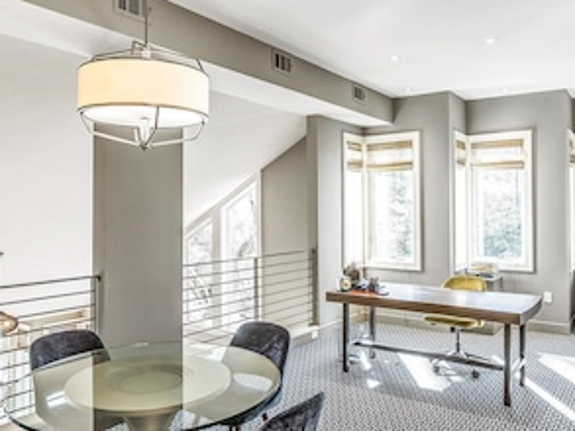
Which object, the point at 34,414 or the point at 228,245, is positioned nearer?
the point at 34,414

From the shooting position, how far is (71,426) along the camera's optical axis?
6.29ft

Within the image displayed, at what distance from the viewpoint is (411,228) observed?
273 inches

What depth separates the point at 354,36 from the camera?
4435 millimetres

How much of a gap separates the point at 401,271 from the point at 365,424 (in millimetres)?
3387

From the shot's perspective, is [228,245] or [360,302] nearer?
[360,302]

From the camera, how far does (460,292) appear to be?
4.90 m

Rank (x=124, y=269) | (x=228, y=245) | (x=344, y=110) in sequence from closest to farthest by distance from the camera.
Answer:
(x=124, y=269)
(x=344, y=110)
(x=228, y=245)

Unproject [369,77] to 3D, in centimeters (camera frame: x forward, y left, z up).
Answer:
(587, -80, 139)

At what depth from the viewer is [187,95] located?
2218 mm

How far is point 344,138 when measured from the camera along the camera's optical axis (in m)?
6.85

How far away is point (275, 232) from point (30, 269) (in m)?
3.14

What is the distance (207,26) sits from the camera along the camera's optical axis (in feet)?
12.6

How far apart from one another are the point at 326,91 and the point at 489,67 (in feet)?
4.98

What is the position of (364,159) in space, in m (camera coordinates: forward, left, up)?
(7.22, -0.92, 0.69)

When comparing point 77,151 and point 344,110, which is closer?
point 77,151

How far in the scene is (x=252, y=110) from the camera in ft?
19.9

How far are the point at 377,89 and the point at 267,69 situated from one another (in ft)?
7.58

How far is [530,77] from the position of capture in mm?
6018

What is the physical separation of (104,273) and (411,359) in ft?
10.2

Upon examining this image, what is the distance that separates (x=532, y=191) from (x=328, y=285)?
258 centimetres

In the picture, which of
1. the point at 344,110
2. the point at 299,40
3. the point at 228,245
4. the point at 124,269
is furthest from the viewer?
the point at 228,245

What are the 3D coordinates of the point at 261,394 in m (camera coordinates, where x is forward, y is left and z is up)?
(2.27, 0.11, -0.74)
